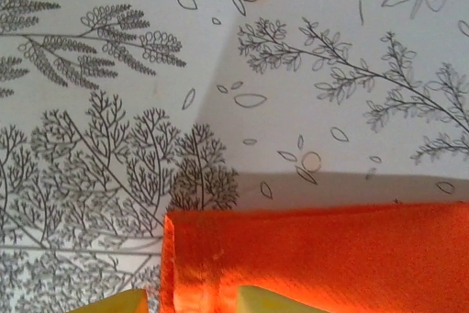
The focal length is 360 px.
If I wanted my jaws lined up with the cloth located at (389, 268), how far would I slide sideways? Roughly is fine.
Around 7 centimeters right.
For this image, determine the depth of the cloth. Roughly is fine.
It's about 12 centimeters away.
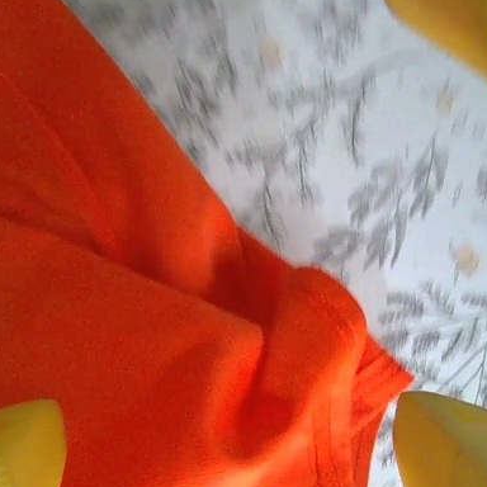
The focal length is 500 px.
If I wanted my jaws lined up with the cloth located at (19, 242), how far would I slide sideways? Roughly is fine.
Around 7 centimeters left.
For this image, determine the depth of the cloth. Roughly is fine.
It's about 18 centimeters away.
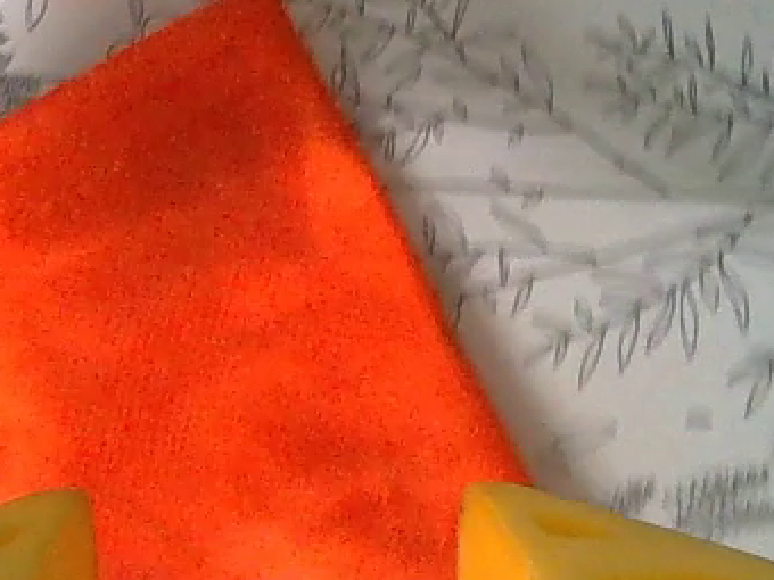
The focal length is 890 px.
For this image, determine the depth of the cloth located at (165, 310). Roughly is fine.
It's about 14 centimeters away.
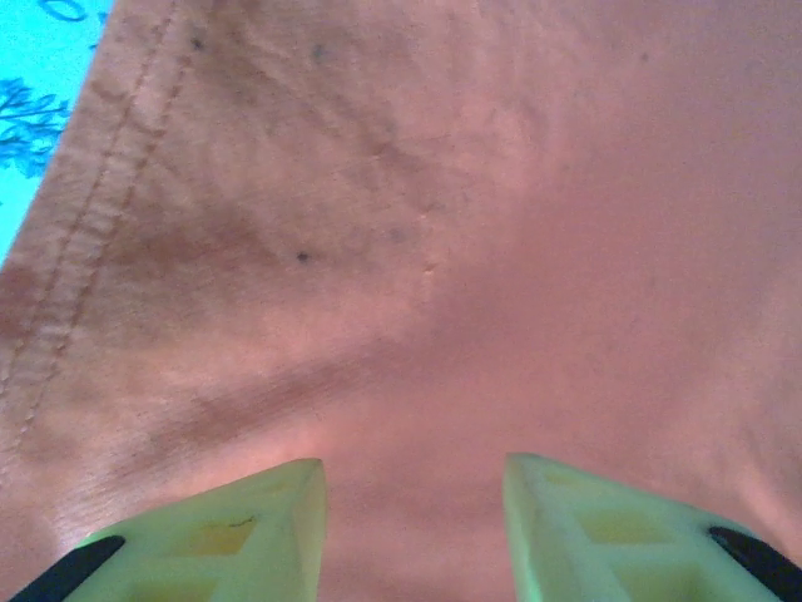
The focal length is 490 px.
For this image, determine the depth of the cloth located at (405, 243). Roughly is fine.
It's about 14 centimeters away.
